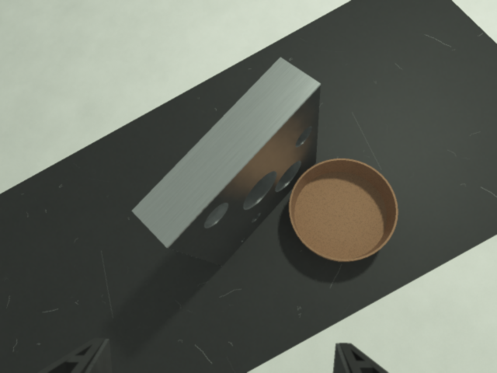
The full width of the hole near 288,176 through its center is 1.3 in.
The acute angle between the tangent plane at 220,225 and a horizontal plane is 89 degrees.
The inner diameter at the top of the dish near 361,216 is 3.4 in.
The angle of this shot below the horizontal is 70 degrees.
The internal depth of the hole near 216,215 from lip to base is 0.2 in.
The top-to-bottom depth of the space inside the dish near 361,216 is 1.0 in.
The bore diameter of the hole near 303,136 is 0.7 in.
